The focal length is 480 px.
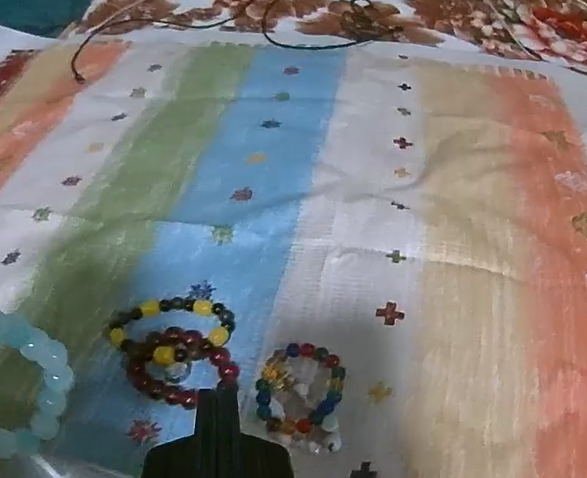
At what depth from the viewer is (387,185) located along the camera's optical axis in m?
0.434

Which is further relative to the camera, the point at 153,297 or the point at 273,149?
the point at 273,149

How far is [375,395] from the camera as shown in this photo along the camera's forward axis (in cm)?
29.1

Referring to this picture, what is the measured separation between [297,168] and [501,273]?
8.30 inches

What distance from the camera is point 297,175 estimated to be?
450mm

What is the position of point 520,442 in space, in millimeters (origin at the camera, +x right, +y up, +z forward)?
(151, -123, 265)

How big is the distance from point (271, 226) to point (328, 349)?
12.5 centimetres

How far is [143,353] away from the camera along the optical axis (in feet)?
1.047

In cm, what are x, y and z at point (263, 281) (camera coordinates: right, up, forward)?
(-2.3, -3.2, 36.1)

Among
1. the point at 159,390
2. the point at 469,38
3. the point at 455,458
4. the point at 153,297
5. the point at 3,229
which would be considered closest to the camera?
the point at 455,458

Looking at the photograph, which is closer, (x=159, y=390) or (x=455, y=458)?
(x=455, y=458)

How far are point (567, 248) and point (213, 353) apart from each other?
1.021 ft

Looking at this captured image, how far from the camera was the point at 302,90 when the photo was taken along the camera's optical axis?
0.564 m

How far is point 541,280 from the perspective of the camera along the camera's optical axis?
13.86 inches

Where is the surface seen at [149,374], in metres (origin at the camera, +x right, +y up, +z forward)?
(-0.097, -0.092, 0.309)

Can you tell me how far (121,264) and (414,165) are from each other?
0.286 m

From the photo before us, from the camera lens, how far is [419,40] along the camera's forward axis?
2.207ft

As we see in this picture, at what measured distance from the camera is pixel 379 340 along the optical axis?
0.320m

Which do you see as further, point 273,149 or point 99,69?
point 99,69

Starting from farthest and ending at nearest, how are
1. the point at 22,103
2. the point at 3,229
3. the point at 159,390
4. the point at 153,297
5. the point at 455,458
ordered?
the point at 22,103, the point at 3,229, the point at 153,297, the point at 159,390, the point at 455,458

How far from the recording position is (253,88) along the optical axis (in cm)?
57.2

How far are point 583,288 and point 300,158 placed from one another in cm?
28.7

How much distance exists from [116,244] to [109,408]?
15.5 centimetres
